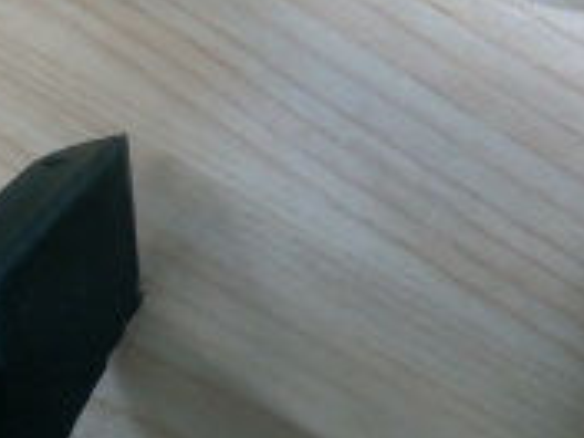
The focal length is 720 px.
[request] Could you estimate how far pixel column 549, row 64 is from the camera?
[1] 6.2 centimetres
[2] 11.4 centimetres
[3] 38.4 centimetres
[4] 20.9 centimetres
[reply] 2
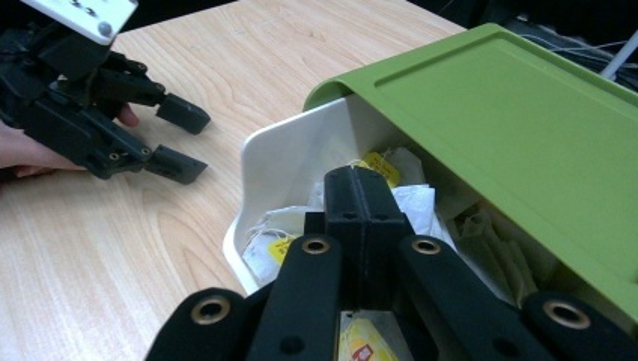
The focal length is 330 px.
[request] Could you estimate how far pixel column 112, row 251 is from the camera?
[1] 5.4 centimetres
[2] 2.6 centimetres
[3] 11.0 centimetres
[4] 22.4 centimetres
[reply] 4
